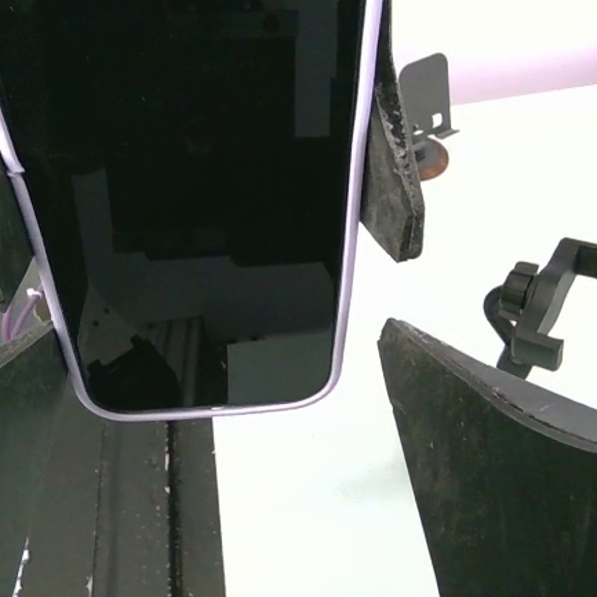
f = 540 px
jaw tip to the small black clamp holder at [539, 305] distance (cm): 21.4
